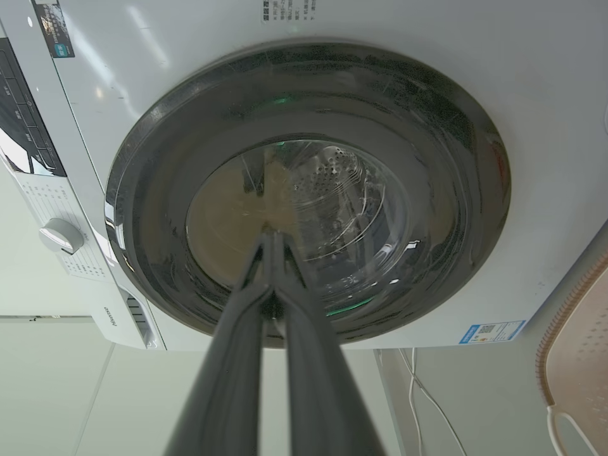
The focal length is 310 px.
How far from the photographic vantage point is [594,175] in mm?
436

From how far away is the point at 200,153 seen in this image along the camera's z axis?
1.036 feet

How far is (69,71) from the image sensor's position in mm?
311

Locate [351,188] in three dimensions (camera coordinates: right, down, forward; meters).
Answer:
(0.063, -0.054, 0.431)

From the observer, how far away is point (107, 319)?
1.789 ft

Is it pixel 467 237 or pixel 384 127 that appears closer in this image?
pixel 384 127

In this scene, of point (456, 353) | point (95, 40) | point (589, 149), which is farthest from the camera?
point (456, 353)

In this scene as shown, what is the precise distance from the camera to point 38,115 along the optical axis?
1.113 ft

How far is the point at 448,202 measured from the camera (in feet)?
1.259

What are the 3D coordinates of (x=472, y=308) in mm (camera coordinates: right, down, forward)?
(291, 139, 578)

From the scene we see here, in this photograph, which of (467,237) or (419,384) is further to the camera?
(419,384)

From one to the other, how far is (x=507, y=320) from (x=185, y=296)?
58.0cm

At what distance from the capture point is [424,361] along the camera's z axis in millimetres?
1103

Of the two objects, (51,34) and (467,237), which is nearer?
(51,34)

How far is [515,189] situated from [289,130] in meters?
0.314

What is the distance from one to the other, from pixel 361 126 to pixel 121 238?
0.313m

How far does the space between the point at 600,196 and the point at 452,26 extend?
342 millimetres

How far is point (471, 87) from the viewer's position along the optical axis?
0.341 m

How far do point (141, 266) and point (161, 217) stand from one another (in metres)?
0.090

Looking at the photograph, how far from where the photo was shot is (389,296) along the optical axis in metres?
0.496

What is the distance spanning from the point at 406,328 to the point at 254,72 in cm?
50.3

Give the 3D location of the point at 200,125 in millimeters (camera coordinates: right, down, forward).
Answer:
(-101, -101, 296)

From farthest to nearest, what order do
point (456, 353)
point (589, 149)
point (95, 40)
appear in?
point (456, 353)
point (589, 149)
point (95, 40)
